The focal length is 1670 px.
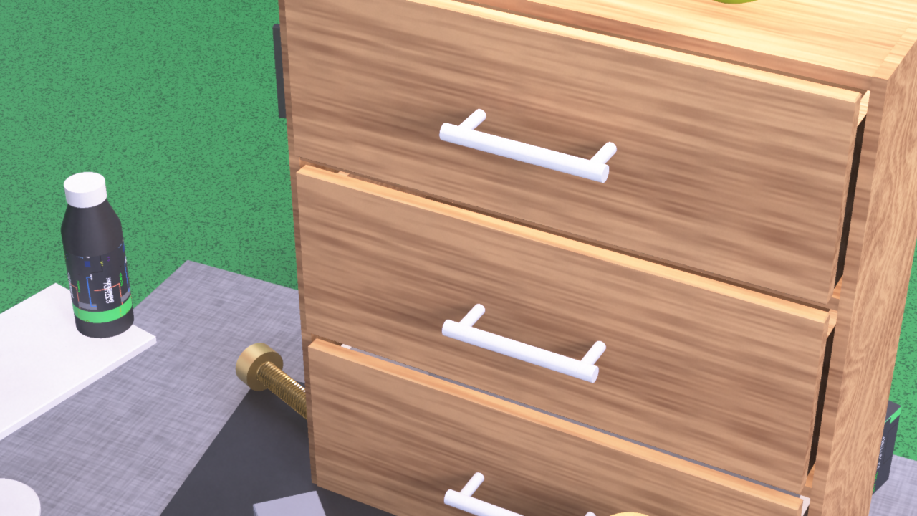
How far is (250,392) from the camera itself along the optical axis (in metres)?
1.443

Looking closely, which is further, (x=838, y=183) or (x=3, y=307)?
(x=3, y=307)

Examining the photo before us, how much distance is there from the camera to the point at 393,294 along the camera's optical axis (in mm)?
1178

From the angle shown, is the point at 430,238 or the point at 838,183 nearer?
the point at 838,183

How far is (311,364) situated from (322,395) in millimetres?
28

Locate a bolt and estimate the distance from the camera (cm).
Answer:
(270, 375), 142.0 cm

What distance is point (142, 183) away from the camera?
303.8 cm

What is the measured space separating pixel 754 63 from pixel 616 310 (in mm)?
204

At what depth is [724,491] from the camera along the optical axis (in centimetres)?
111.8

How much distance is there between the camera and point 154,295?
1.570 metres

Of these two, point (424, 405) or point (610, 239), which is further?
point (424, 405)

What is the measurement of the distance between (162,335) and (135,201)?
4.959 ft

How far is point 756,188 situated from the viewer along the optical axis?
989mm

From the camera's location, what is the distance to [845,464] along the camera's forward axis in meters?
1.134

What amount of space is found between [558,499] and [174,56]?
2439mm

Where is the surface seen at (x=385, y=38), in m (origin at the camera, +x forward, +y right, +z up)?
(1.069, -0.047, 0.141)

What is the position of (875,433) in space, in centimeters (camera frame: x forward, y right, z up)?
(121.5, 30.4, -12.8)

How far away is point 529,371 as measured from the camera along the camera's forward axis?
1151 mm
